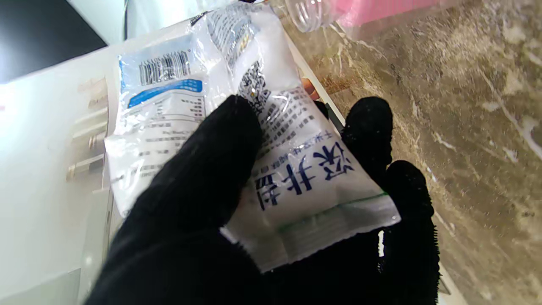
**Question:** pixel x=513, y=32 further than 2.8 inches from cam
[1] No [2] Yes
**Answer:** 2

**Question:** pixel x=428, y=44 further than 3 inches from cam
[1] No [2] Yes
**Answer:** 2

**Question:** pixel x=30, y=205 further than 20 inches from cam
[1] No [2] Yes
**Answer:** 2

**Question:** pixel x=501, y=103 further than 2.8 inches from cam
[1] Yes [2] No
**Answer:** 1

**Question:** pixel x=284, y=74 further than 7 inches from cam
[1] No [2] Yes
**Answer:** 1

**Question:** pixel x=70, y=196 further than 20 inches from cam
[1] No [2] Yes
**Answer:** 2

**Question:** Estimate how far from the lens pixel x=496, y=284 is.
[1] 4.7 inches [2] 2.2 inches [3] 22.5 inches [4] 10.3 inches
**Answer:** 4

